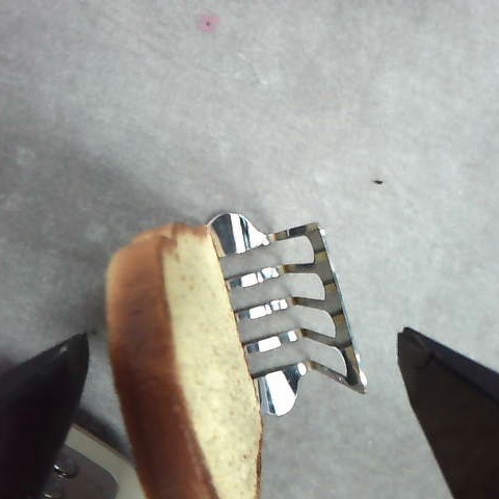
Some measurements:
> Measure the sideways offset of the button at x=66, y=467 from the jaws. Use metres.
left: 0.082 m
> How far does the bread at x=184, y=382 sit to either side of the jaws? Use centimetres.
left: 1.5 cm
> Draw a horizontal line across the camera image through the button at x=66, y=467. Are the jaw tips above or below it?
above
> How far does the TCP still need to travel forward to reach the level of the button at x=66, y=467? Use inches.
2.2 in
